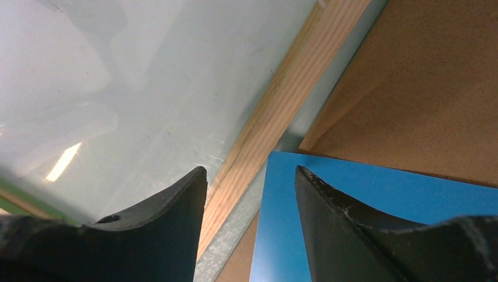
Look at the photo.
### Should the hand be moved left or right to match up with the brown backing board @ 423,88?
right

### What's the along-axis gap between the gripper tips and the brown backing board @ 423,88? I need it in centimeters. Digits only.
2

